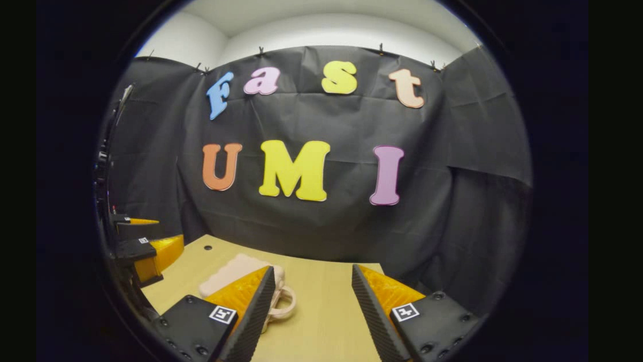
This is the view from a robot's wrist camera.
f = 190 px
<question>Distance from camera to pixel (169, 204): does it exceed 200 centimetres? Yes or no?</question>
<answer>no</answer>
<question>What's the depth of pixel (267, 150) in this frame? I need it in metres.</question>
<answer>It's roughly 0.930 metres from the lens.</answer>
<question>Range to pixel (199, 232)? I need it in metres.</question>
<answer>I'd say 1.078 metres.</answer>
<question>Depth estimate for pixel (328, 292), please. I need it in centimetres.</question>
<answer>Depth: 64.1 centimetres.</answer>
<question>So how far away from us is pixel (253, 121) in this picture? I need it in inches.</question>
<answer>38.0 inches from the camera.</answer>
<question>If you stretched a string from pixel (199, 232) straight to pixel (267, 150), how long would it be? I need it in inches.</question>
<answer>It comes to 32.7 inches.</answer>
